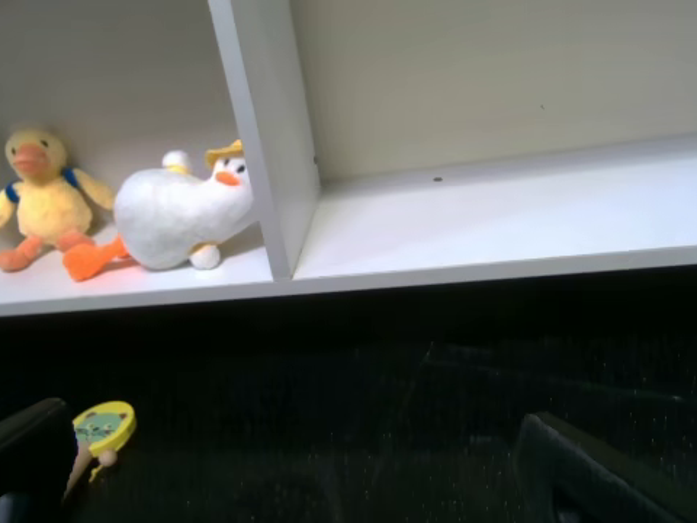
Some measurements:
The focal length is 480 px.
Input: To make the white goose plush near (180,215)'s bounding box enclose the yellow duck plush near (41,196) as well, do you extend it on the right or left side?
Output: left
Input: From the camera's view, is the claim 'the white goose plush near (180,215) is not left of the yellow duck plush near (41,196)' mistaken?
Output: no
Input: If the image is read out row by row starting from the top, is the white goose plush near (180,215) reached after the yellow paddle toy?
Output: no
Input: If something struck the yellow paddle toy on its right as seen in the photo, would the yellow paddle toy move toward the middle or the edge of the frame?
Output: the edge
